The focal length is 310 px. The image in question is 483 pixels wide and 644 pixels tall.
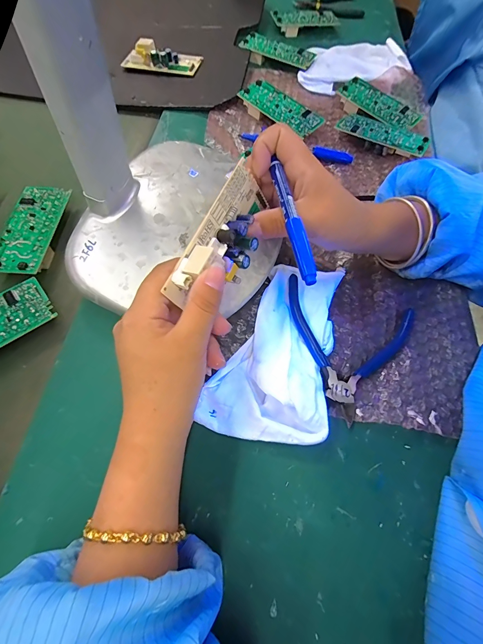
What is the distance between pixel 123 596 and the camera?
12.7 cm

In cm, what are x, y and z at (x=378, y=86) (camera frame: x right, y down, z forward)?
(19.1, -33.0, 43.6)

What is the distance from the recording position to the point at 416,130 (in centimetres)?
41.8

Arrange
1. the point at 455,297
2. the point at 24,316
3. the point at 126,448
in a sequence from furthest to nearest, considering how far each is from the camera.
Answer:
the point at 455,297 → the point at 24,316 → the point at 126,448

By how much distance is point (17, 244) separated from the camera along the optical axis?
287mm

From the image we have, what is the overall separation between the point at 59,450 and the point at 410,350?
281 mm

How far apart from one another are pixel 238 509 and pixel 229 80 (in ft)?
1.622

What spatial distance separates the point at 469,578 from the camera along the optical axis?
0.164 m

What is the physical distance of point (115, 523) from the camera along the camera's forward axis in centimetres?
15.2

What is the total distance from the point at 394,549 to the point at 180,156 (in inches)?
13.79

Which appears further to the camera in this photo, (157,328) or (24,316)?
(24,316)

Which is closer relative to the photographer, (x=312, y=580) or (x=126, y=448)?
(x=126, y=448)

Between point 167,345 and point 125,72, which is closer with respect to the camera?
point 167,345

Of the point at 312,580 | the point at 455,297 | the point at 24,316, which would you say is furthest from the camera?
the point at 455,297

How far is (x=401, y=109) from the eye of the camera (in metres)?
0.404

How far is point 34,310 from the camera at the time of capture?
25.7 cm

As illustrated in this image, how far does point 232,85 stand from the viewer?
41.0 centimetres

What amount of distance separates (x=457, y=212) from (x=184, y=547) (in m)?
0.294

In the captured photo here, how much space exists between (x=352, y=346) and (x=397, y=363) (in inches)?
1.51

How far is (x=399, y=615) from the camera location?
0.186 meters

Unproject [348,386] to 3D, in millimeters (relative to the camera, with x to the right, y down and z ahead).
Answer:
(82, 50, 240)

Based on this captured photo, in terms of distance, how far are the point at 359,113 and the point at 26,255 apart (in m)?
0.427

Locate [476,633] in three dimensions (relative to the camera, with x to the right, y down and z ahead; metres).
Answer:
(0.110, 0.146, 0.146)
